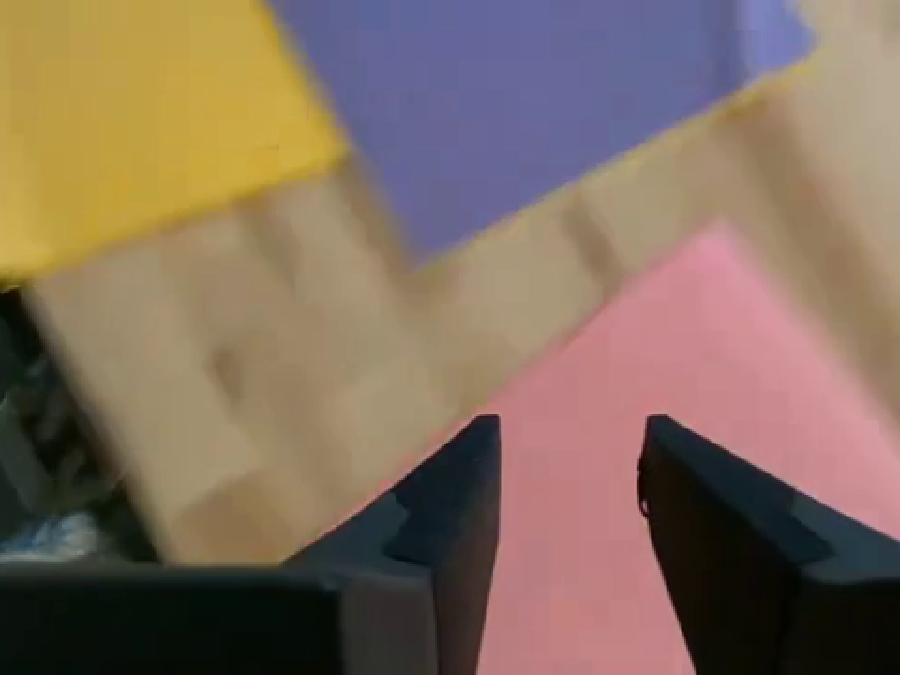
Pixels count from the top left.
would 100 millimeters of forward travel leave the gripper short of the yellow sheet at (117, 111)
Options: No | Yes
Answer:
Yes
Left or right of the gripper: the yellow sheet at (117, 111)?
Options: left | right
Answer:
left
